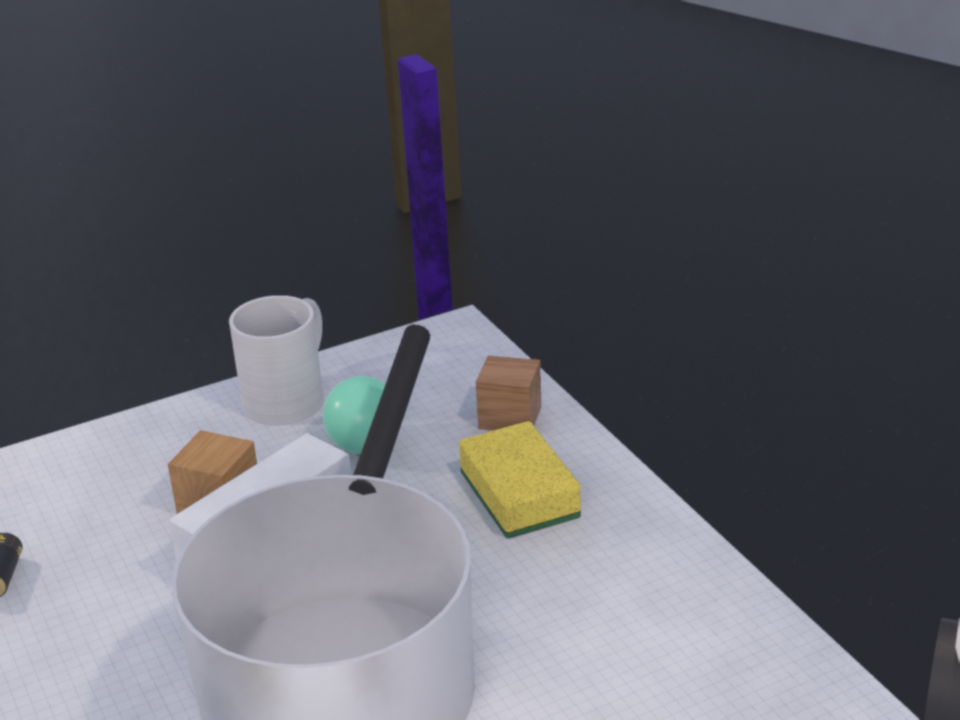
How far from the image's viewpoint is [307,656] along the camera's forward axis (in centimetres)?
114.1

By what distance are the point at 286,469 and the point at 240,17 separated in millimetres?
3499

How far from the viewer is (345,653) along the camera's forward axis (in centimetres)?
114.2

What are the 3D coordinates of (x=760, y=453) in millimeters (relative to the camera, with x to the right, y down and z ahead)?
(466, 155, 2616)

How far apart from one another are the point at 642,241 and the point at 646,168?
35.1 cm

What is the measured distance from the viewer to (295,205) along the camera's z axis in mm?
3488

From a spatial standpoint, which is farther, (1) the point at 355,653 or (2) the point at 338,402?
(2) the point at 338,402

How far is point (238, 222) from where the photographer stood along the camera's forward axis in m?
3.431

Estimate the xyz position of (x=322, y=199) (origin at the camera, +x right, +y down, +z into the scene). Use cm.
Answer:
(-35.0, -35.7, 350.7)

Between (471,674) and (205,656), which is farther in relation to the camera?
(471,674)

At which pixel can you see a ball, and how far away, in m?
(351,411), 1.318 m

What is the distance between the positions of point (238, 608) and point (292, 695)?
179mm

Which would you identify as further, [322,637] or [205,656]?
[322,637]

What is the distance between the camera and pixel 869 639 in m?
2.227

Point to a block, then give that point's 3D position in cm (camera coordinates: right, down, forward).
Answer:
[208, 466], at (-21.8, 8.6, 126.6)

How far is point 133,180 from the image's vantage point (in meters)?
3.639

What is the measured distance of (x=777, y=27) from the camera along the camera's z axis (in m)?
4.264

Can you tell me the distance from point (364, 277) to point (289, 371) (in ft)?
5.997

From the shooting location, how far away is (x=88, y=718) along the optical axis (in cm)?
110.4
